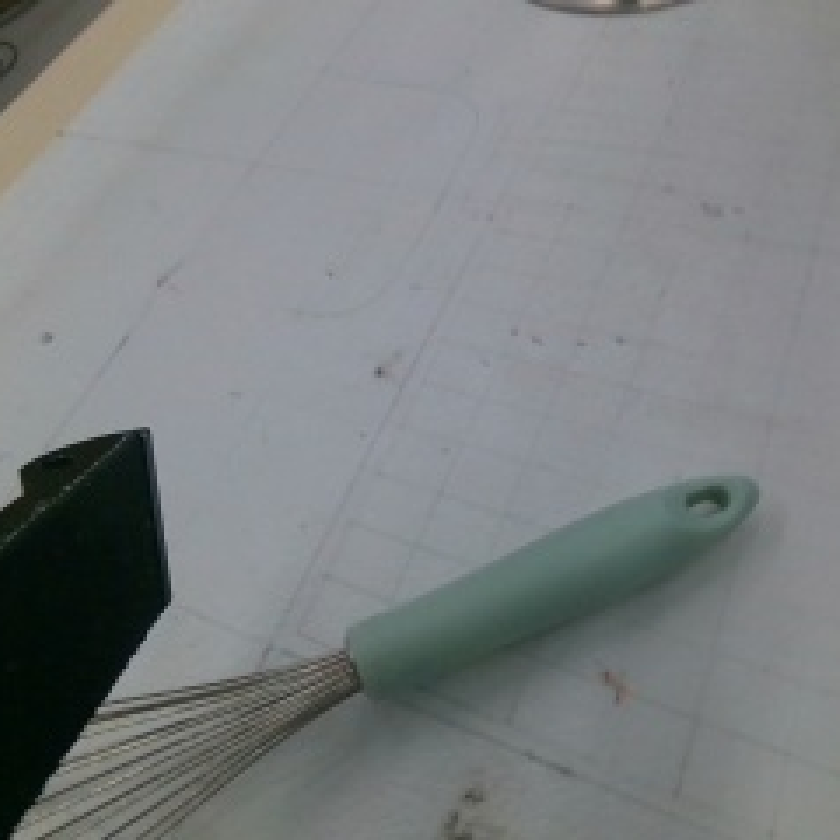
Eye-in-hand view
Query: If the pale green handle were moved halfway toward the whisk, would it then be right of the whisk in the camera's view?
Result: Yes
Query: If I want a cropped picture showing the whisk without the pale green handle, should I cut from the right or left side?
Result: Right
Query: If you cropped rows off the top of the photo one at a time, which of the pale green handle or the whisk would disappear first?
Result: The pale green handle
